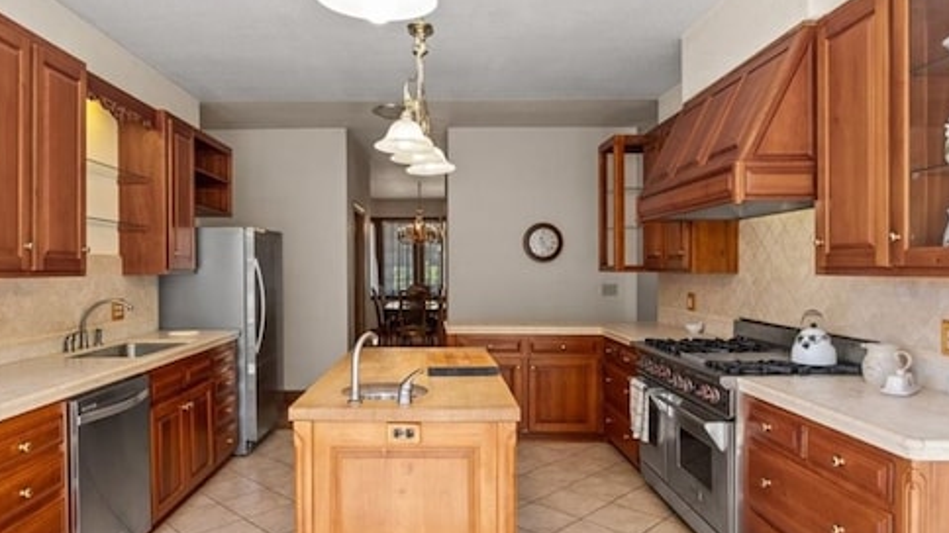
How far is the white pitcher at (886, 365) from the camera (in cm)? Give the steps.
Opposite edges: (860, 364), (912, 364)
Real span ≈ 19.4 cm
Span in the image = 912 − 860 = 52 px
Focal length ≈ 620 px
Depth = focal length × real span / span in the image = 620 × 19.4 / 52 = 231.3 cm
